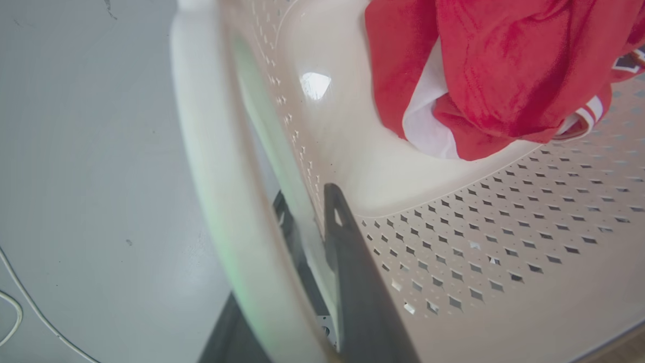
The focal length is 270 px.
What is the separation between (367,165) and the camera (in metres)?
0.261

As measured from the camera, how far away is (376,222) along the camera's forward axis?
10.85 inches

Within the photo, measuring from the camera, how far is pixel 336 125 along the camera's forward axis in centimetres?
24.7

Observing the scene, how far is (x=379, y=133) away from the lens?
25.1 cm

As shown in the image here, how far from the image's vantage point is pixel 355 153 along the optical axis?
0.257 metres

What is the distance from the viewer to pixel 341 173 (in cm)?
26.1

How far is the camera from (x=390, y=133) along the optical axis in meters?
0.250

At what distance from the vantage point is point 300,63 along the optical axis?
0.228m
